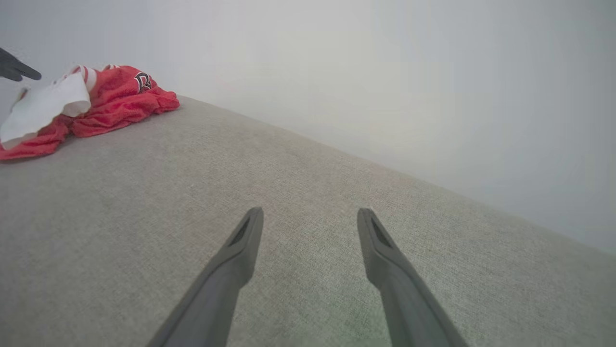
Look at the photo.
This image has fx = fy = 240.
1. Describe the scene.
A greyish, speckled surface stretches out towards a plain pale wall. A crumpled red and white cloth lies near the wall at the upper left, with a dark object poking in at the left edge. Two dark gripper fingers reach in from the bottom.
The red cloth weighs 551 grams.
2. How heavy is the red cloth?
551 grams
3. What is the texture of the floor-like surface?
It has a fine, speckled texture, like short carpet.
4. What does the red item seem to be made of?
Soft fabric
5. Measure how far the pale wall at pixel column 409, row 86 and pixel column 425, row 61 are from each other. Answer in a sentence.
The Euclidean distance from the pale wall at pixel column 409, row 86 to pixel column 425, row 61 measures 1.6 inches.
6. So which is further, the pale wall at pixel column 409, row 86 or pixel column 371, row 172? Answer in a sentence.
Of the pale wall at pixel column 409, row 86 and pixel column 371, row 172, the one farther from the camera is the pale wall at pixel column 409, row 86.
